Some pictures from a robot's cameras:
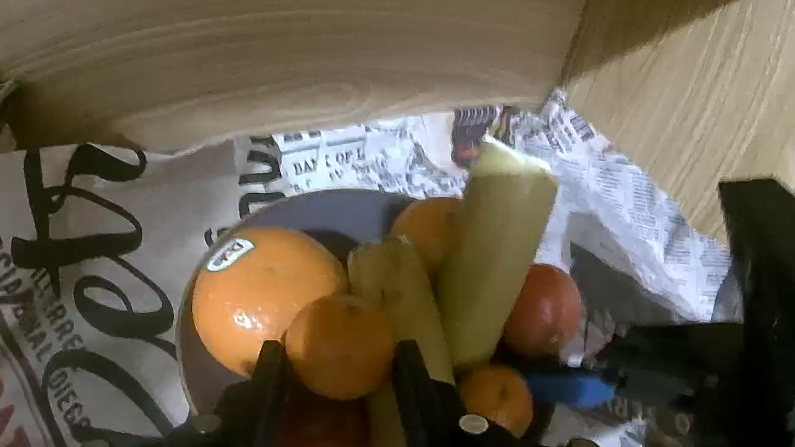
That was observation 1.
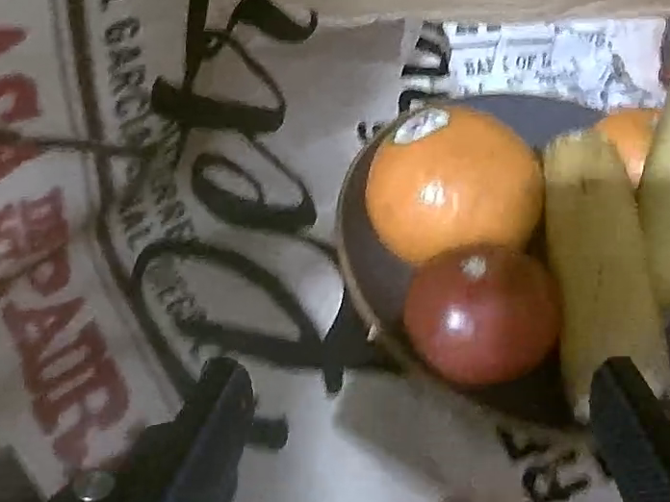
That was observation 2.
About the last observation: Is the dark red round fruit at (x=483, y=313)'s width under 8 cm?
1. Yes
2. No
1
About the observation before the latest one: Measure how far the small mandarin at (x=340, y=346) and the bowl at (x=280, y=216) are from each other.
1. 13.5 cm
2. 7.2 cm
1
